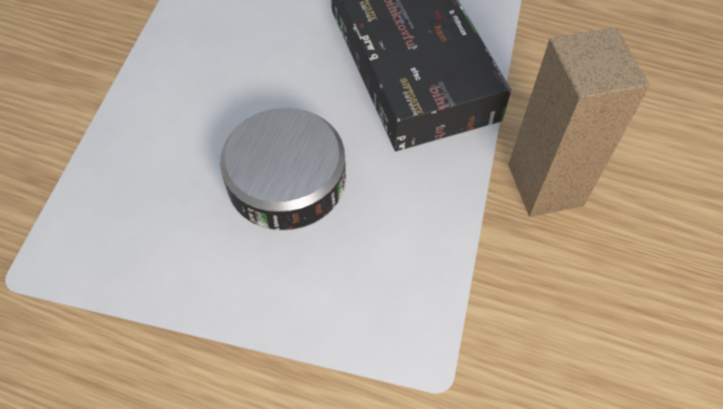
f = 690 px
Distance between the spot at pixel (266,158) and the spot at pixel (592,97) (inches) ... 8.3 inches
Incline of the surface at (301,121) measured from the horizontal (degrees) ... 0 degrees
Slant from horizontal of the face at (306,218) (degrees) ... 90 degrees
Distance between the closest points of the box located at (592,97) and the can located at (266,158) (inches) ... 4.7 inches
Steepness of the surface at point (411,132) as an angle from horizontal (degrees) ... 90 degrees
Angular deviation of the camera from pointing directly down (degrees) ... 31 degrees
